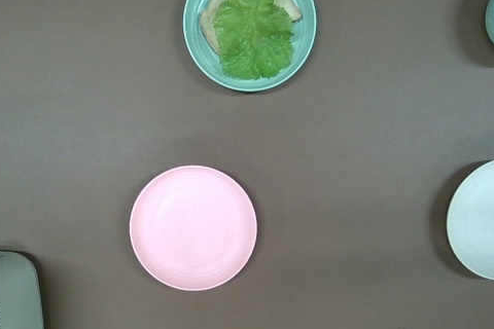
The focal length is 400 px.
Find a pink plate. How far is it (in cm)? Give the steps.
Position in the image: (192, 228)
Endpoints: (130, 228), (256, 228)
Size in the image = 256 - 130 = 126 px
Real size ≈ 20.0 cm
Distance = focal length * real size / size in the image = 400 * 20.0 / 126 = 63.5 cm
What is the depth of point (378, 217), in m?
0.649
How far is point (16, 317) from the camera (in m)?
0.571
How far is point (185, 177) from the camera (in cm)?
63.1
